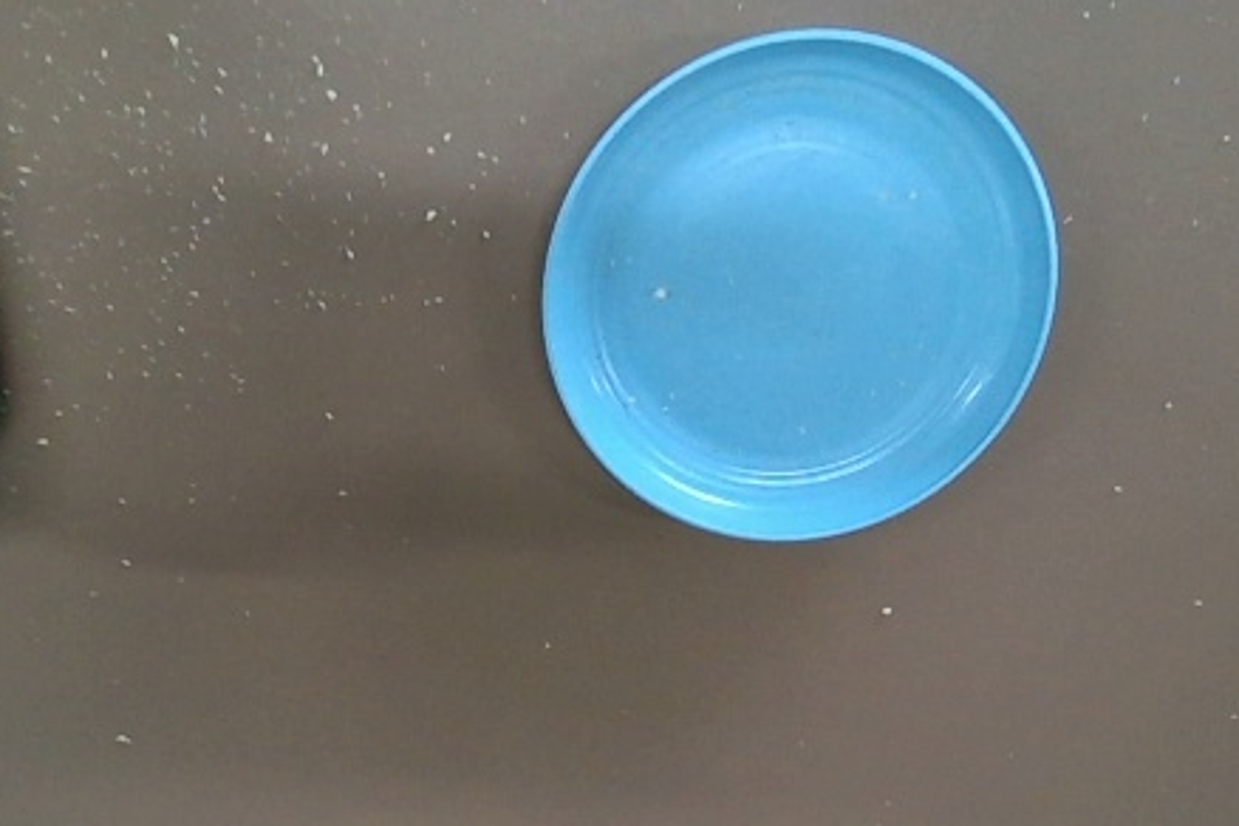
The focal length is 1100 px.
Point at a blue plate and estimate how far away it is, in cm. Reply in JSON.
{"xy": [804, 267], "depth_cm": 43.7}
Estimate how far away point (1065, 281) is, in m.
0.446
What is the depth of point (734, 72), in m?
0.396
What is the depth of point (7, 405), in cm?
47.1
